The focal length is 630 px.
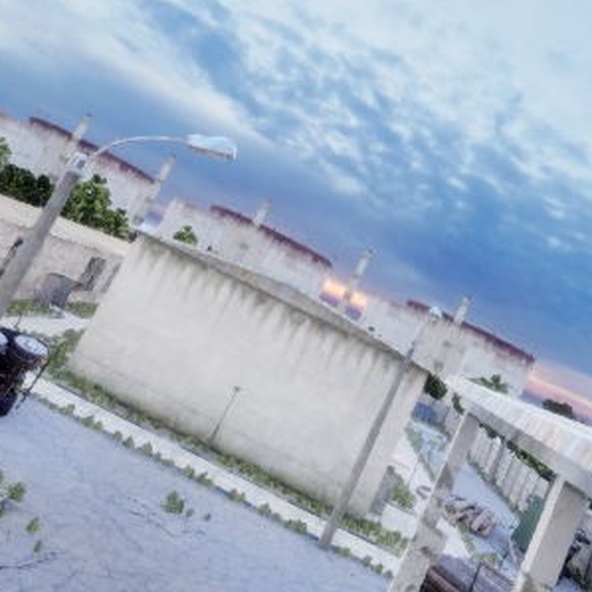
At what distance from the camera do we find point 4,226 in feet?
134

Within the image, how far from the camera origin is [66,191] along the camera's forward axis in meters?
11.7

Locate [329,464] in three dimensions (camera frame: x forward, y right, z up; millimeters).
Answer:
(32238, 1875, -7991)

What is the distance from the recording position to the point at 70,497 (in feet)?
69.4

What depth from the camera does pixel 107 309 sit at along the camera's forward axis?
3347cm

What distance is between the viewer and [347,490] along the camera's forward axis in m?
26.5

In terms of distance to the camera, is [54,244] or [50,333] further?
[54,244]

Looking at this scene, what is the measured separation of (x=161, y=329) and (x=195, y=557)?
46.5 feet

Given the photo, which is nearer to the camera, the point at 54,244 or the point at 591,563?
the point at 591,563

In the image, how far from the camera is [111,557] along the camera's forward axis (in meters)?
18.9

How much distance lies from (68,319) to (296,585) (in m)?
31.6

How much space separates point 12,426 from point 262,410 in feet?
38.3

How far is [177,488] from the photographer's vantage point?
26.0m

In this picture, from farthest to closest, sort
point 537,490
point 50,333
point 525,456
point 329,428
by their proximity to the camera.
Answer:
point 525,456 > point 537,490 > point 50,333 > point 329,428

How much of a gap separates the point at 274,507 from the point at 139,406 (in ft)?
28.7

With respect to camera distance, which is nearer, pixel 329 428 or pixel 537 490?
pixel 329 428

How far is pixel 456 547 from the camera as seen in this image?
36.4 metres

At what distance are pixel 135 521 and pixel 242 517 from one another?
5564mm

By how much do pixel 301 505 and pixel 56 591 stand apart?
15581mm

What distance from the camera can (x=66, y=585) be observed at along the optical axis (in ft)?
54.8

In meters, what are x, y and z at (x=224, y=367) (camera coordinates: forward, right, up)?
(32.85, -3.31, -3.34)

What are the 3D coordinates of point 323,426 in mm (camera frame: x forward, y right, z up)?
(32331, 1589, -6233)

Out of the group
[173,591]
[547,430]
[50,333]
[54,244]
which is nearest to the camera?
[547,430]
